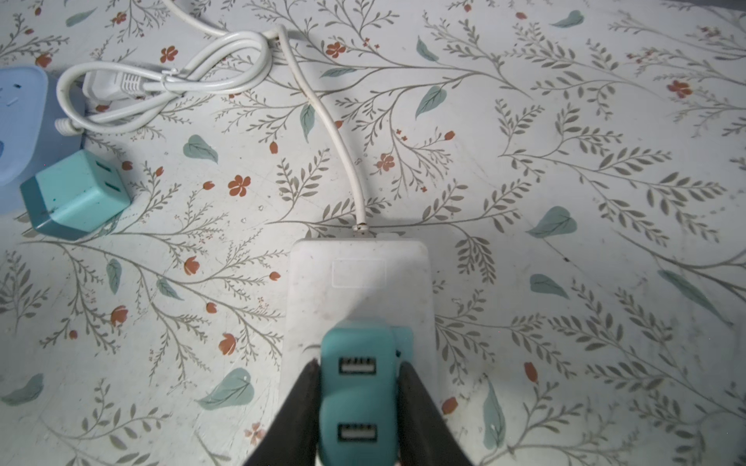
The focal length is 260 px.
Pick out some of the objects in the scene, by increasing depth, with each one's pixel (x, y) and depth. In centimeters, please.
- white power strip: [331, 282]; 14.0 cm
- white power plug: [100, 86]; 20.3 cm

